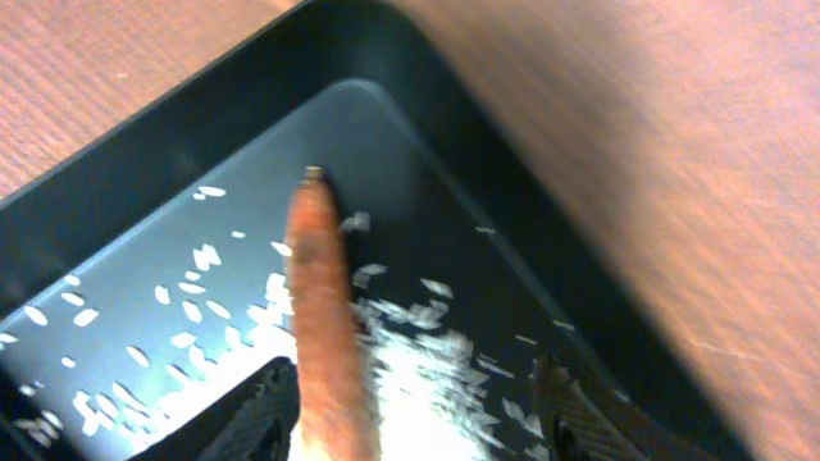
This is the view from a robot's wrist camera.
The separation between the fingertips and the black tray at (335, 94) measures 11.1 cm.
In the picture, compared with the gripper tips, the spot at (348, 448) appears lower.
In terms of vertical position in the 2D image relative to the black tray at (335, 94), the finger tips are further down.
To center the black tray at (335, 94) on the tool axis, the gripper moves 2.9 cm left and 4.9 cm up.
